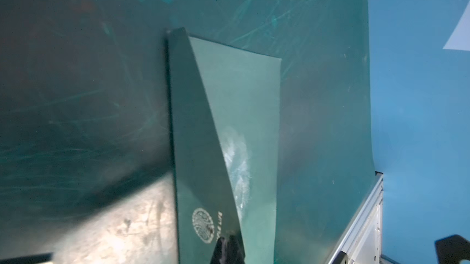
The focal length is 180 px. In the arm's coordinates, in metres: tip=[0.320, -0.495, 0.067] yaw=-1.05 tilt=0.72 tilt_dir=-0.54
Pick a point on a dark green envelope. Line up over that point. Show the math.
Dark green envelope: pixel (223, 79)
Going straight down, the gripper lands at: (210, 219)
Error right in the picture ≈ 0.035 m
Error up in the picture ≈ 0.080 m
Picture right, in the arm's axes = (cos(yaw), sin(yaw)) = (cos(-1.05), sin(-1.05)) = (0.498, -0.867)
Picture up, in the arm's axes = (-sin(yaw), cos(yaw)) = (0.867, 0.498)
Move = error right * picture right + error up * picture up = 0.035 * (0.498, -0.867) + 0.080 * (0.867, 0.498) = (0.087, 0.009) m
New position = tip + move = (0.320, -0.495) + (0.087, 0.009) = (0.407, -0.486) m
Length of the move = sqrt(0.087^2 + 0.009^2) = 0.087 m
Lined up before the move (within 0.02 m)? 0.087 >= 0.02, so no
